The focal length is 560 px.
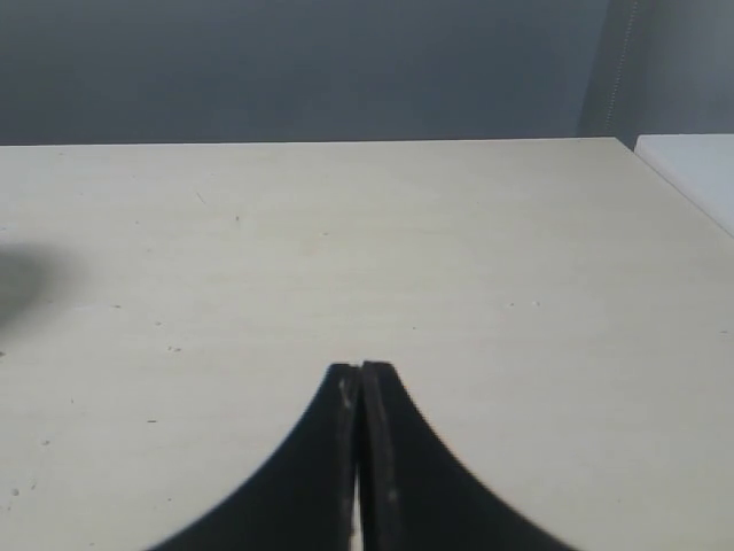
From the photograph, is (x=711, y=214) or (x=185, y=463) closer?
(x=185, y=463)

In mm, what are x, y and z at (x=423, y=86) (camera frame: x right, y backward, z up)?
(91, -888, 260)

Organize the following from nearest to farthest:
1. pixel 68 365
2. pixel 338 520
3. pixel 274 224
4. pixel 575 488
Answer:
pixel 338 520, pixel 575 488, pixel 68 365, pixel 274 224

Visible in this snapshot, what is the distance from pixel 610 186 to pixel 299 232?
329 millimetres

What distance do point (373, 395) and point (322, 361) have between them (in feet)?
0.92

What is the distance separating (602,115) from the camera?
97.6 centimetres

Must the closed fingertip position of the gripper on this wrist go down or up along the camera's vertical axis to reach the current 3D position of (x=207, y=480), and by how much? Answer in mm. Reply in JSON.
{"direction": "down", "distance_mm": 89}

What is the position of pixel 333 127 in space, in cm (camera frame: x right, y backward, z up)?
(-5.2, -90.3, 19.9)

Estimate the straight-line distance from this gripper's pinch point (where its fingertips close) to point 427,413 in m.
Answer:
0.23

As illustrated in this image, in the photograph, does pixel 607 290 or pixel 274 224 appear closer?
pixel 607 290

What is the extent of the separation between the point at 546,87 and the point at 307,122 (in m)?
0.39

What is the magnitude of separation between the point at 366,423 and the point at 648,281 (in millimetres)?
426

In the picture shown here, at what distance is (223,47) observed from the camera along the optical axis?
32.09 inches

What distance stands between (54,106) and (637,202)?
785 mm

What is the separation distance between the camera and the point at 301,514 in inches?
2.57

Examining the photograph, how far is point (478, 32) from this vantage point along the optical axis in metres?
0.86

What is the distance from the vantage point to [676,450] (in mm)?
322

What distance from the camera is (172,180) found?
59.1 centimetres

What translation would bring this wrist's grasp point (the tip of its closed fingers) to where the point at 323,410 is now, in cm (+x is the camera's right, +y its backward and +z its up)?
(-0.6, 2.7, 0.6)

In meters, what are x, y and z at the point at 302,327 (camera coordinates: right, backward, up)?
(-0.045, -0.403, -0.054)

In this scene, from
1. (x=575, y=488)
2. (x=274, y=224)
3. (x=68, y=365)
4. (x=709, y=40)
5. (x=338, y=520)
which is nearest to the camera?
(x=338, y=520)

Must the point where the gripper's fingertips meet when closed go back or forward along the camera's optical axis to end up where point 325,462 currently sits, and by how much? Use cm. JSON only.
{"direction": "back", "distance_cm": 4.2}

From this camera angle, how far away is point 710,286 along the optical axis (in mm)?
451

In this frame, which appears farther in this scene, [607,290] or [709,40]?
[709,40]

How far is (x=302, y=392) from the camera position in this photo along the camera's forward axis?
0.35 meters

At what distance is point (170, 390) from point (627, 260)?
0.37 metres

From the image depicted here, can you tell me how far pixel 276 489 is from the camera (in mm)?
71
